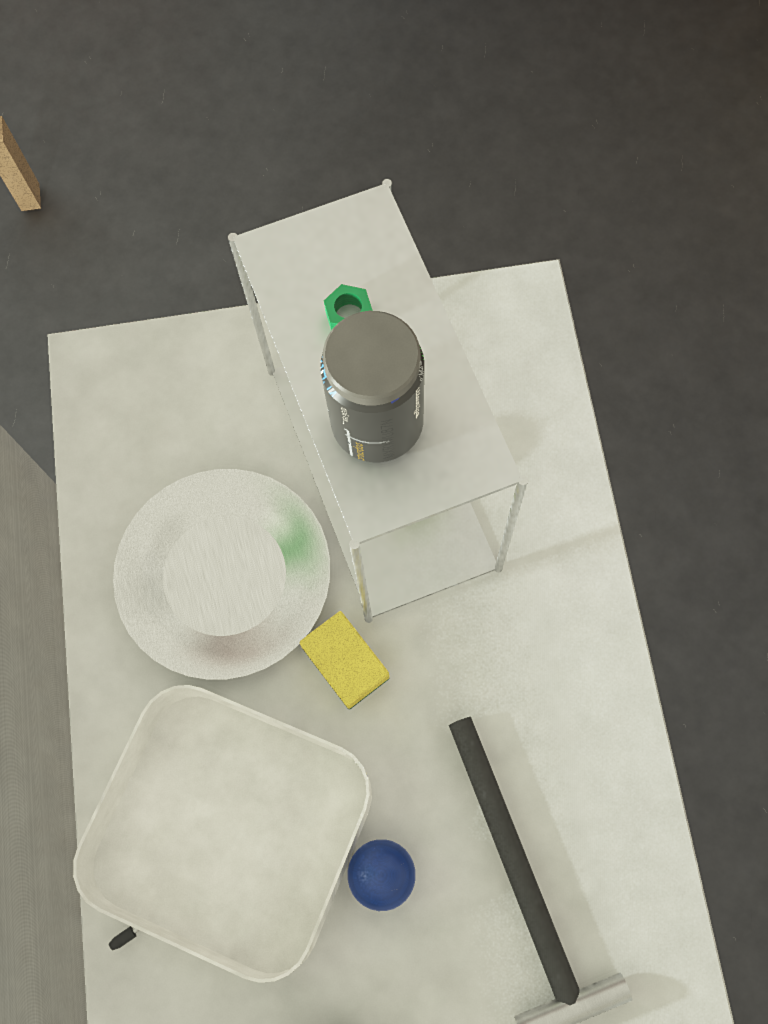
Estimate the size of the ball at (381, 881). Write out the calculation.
Real size ≈ 6.5 cm
Edge pixels: (381, 839), (381, 910)
Size in the image = 910 − 839 = 71 px
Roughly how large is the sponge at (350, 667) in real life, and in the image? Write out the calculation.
Real size ≈ 8.9 cm
Edge pixels: (319, 626), (370, 693)
Size in the image = √((370 − 319)² + (693 − 626)²) = 84 px
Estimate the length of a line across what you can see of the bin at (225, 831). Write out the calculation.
Real size ≈ 23.3 cm
Edge pixels: (173, 945), (277, 720)
Size in the image = √((277 − 173)² + (945 − 720)²) = 248 px
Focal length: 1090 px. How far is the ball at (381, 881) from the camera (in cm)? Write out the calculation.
Depth = focal length × real size / size in the image = 1090 × 6.5 / 71 = 99.8 cm
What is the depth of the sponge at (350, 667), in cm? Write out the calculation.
Depth = focal length × real size / size in the image = 1090 × 8.9 / 84 = 115.5 cm
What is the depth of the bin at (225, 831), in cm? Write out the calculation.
Depth = focal length × real size / size in the image = 1090 × 23.3 / 248 = 102.4 cm
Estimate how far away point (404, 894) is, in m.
1.035
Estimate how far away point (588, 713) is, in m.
1.133
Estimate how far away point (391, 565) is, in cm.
118.3
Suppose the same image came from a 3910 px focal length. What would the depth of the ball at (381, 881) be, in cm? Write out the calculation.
Depth = focal length × real size / size in the image = 3910 × 6.5 / 71 = 358.0 cm
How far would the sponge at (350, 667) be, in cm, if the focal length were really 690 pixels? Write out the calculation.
Depth = focal length × real size / size in the image = 690 × 8.9 / 84 = 73.1 cm
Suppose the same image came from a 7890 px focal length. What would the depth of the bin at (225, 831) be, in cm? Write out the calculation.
Depth = focal length × real size / size in the image = 7890 × 23.3 / 248 = 741.3 cm
